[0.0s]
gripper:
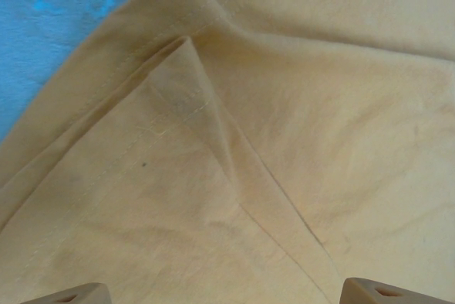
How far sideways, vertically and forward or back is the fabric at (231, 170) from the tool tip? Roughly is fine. Right 0.00 m, up 0.01 m, forward 0.07 m.
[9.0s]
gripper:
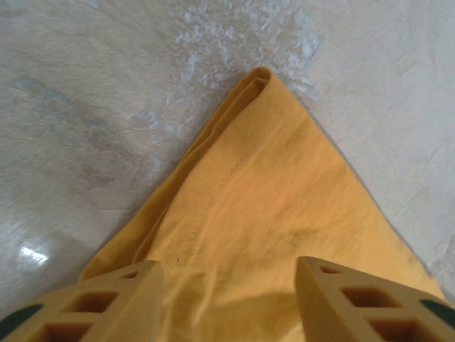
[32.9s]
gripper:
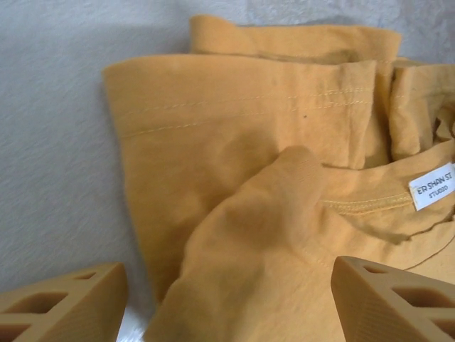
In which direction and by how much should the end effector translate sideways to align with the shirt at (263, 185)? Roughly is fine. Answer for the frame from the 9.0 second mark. Right 0.02 m.
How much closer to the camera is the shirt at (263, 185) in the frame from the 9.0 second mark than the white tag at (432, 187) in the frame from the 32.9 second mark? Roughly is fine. 0.03 m.
